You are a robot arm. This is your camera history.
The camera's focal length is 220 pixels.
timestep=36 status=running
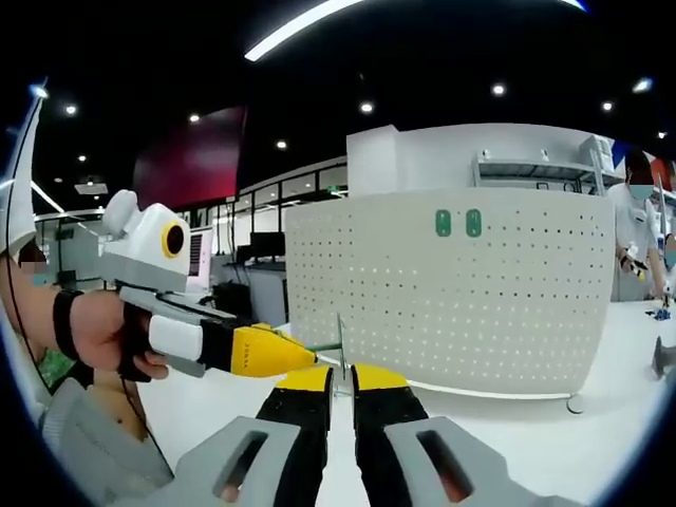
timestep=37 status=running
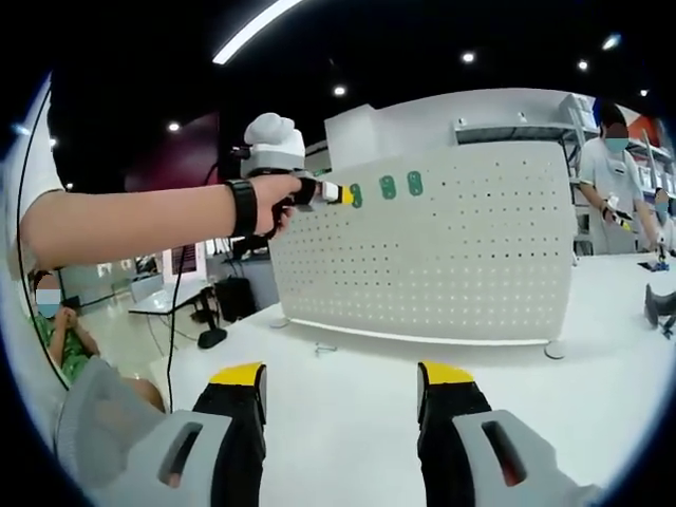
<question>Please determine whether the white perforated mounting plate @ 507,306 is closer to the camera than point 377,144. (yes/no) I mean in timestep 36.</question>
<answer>Yes.</answer>
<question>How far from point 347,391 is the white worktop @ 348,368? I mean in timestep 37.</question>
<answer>approx 0.06m</answer>
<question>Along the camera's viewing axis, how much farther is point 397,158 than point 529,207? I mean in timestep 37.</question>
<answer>0.10m behind.</answer>
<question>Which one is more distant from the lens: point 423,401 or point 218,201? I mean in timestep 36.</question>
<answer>Point 218,201 is the more distant one.</answer>
